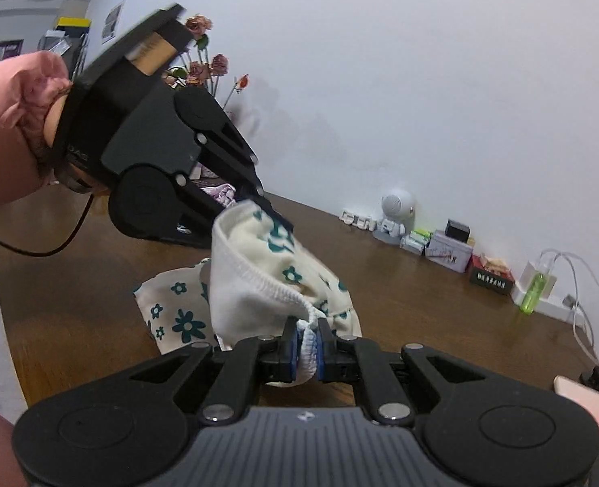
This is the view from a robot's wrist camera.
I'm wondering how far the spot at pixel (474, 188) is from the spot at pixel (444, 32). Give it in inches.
16.4 inches or so.
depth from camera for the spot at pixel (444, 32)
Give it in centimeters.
About 56.4 centimeters.
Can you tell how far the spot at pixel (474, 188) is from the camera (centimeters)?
Estimated at 62.8 centimeters.
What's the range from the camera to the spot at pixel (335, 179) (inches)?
Looks like 33.3 inches.
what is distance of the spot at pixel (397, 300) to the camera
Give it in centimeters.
The camera is 44.6 centimeters from the spot at pixel (397, 300).
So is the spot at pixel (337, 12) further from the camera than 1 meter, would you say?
No
